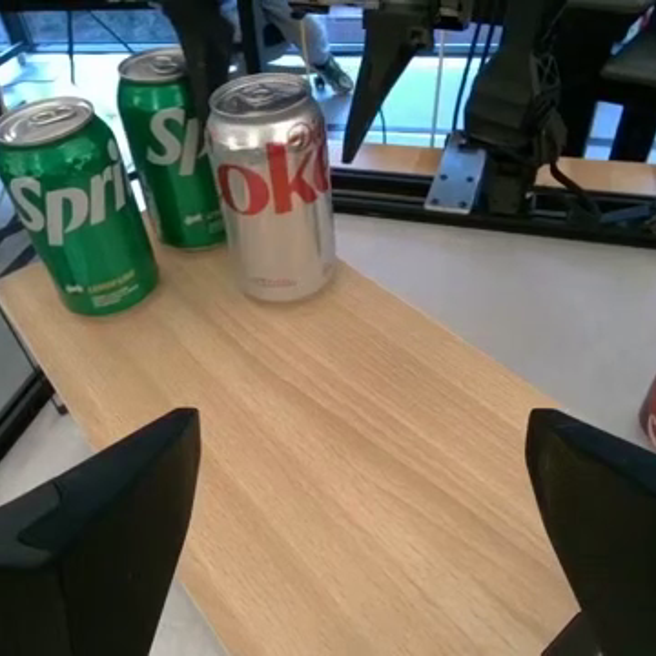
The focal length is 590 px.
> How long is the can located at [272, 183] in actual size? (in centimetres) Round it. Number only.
13
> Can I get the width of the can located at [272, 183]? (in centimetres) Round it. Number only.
6
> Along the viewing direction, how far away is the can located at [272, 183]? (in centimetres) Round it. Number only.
31
